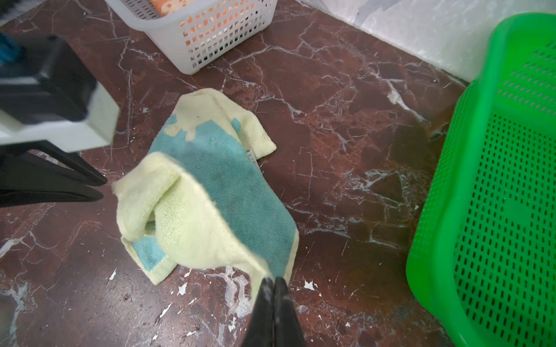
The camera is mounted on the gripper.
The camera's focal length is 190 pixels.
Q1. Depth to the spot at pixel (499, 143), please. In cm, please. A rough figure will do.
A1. 27

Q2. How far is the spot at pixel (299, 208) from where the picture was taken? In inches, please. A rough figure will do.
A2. 10

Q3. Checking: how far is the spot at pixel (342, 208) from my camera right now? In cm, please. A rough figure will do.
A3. 25

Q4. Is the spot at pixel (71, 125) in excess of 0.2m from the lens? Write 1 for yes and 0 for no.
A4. 0

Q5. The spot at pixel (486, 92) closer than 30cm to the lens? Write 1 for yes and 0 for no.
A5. 1

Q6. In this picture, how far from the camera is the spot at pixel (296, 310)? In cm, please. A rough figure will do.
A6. 21

